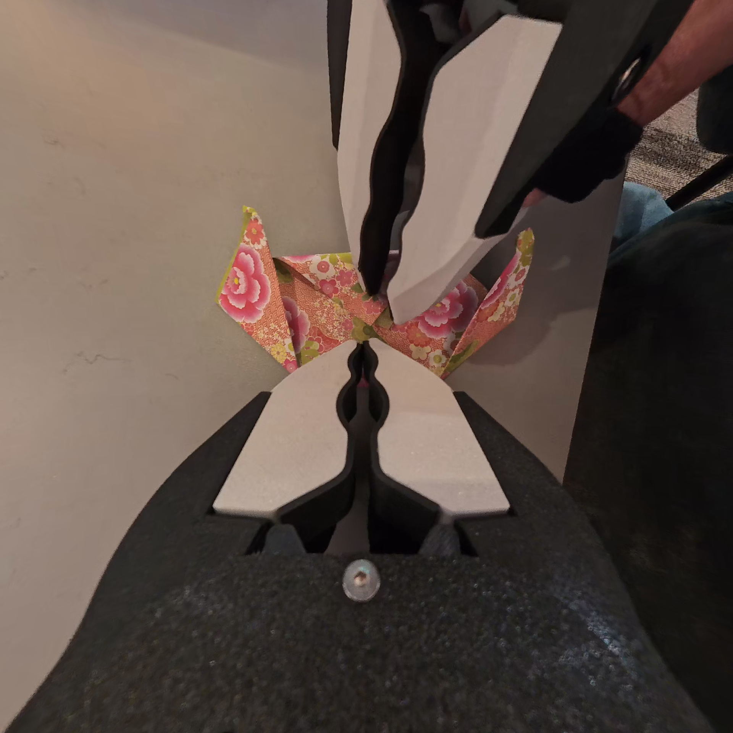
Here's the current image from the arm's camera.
### What distance separates the folded floral paper @ 317,313 from the camera (cm)? A rough figure will do. Spell it out.
Fifteen centimetres

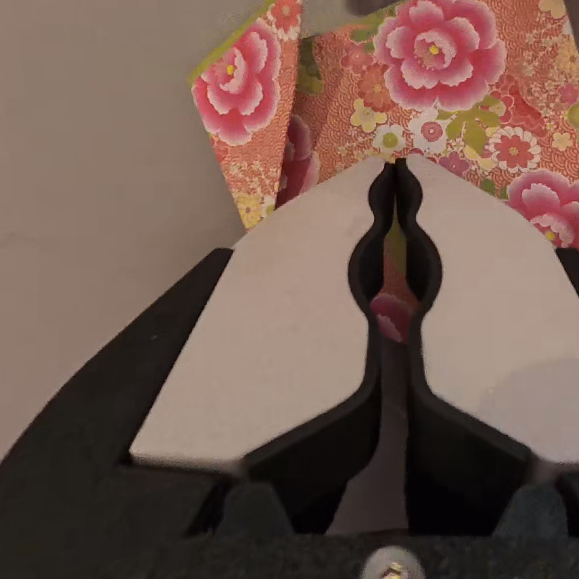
### What distance separates the spot at pixel 11,458 from the camera (cm)? A rough figure will do. Spell it out.
Eight centimetres

